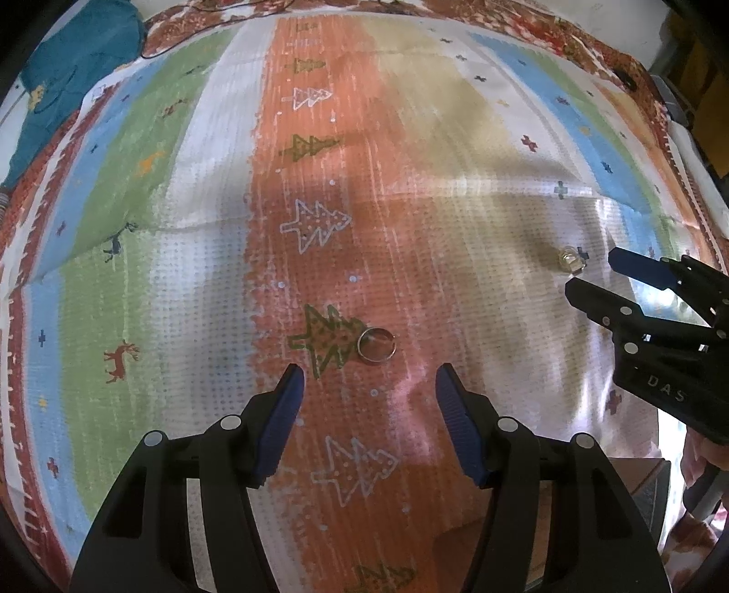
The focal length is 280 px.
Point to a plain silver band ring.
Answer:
[377,344]

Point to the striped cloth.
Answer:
(205,273)

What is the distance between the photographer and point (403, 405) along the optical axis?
133 millimetres

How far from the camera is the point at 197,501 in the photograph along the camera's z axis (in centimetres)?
10.0

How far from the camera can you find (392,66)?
213 mm

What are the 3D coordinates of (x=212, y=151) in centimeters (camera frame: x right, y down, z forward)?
(-11.8, -11.2, 16.4)

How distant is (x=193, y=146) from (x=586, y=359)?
1.082 ft

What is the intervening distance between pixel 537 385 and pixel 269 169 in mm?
219

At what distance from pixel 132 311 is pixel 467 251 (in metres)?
0.211

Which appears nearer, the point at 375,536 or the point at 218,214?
the point at 375,536

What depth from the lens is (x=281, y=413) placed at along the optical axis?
0.292 ft

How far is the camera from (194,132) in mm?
168

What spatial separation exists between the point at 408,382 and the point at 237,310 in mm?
96

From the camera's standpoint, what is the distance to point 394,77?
206 millimetres

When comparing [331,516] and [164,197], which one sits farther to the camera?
[164,197]

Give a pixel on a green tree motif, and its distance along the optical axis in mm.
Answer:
[326, 340], 139 mm

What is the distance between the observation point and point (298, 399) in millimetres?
107

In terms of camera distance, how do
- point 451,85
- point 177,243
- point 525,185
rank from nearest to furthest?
point 177,243
point 525,185
point 451,85

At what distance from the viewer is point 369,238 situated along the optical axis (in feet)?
0.521

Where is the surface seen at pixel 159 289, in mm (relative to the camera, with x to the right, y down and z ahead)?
(-124, -7, 132)
